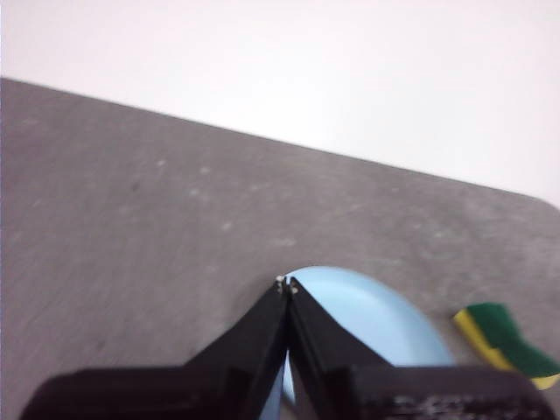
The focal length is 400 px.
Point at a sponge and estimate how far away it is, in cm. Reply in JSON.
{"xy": [486, 324], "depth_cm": 47.8}
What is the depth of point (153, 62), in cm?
71.8
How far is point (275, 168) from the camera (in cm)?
72.5
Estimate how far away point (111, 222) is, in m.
0.452
